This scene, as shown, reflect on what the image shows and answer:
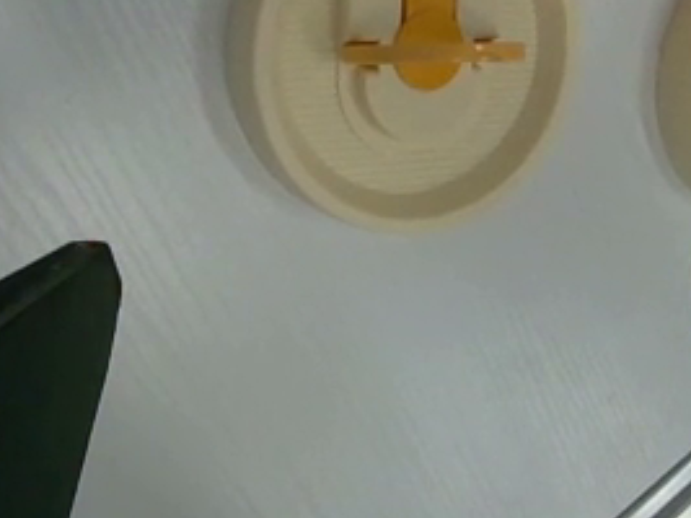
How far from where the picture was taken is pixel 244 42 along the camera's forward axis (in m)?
0.287

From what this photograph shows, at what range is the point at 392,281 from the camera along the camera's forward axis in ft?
1.131

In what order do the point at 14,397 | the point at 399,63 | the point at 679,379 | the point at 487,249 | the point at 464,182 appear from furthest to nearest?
the point at 679,379 > the point at 487,249 > the point at 464,182 > the point at 399,63 > the point at 14,397

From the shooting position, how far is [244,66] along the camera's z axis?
0.289m

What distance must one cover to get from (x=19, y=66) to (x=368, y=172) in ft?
0.353

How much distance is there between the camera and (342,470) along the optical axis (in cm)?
35.9

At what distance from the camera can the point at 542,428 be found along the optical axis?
1.293 feet

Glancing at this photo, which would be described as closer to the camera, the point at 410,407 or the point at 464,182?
the point at 464,182

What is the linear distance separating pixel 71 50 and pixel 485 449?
0.210 m

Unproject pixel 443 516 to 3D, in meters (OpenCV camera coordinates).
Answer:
(0.037, 0.094, 0.385)

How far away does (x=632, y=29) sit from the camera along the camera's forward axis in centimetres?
35.8

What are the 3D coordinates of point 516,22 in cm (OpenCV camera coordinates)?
(5.6, -7.7, 32.2)

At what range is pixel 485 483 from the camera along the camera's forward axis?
0.390 m

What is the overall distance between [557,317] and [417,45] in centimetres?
13.8

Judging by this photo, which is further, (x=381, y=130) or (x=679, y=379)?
(x=679, y=379)

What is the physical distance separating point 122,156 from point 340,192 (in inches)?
2.58

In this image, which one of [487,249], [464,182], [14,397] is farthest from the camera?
[487,249]

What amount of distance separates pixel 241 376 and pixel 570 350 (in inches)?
5.23

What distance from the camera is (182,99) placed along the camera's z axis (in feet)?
0.966

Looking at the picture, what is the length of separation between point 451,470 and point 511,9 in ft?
0.554

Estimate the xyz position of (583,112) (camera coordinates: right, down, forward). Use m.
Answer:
(0.086, -0.053, 0.360)

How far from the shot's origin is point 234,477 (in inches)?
13.40
